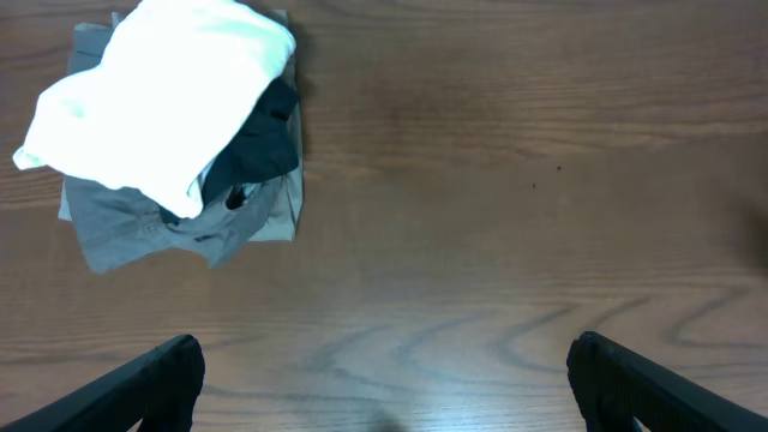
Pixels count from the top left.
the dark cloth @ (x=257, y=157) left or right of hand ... Left.
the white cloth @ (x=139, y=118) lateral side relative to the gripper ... Left.
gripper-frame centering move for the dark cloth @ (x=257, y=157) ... 5.2 in left, 2.0 in down.
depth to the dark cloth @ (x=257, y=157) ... 15.8 in.
